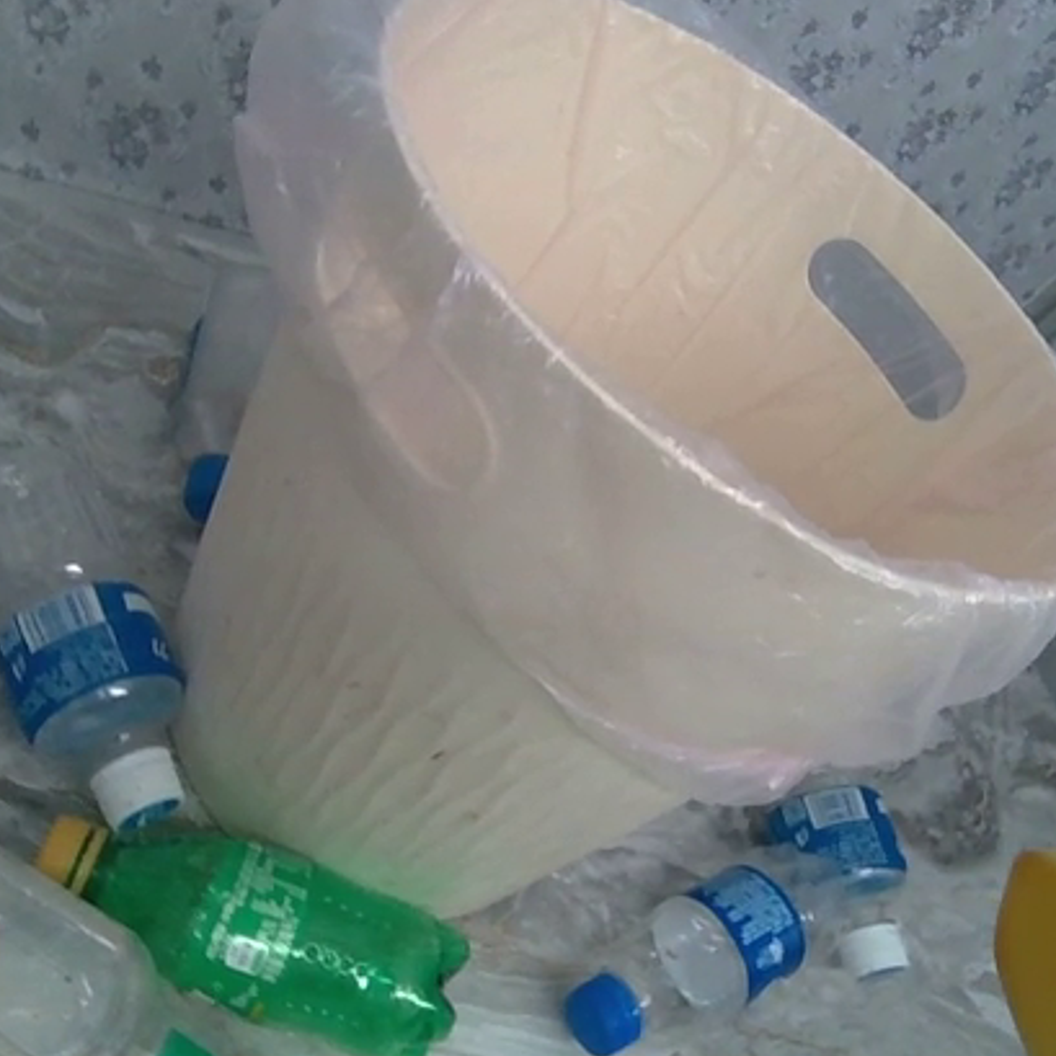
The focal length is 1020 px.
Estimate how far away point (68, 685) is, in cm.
37.6
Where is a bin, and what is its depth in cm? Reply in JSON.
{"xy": [662, 473], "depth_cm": 21.1}
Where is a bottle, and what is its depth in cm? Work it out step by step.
Location: (256, 930)
Endpoints: (49, 837), (452, 1017)
Apparent size = √((452 - 49)² + (1017 - 837)²) = 441 px
True size ≈ 16.0 cm
Depth = focal length × true size / apparent size = 1020 × 16.0 / 441 = 37.0 cm
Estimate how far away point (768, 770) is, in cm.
29.2
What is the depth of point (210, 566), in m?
0.385
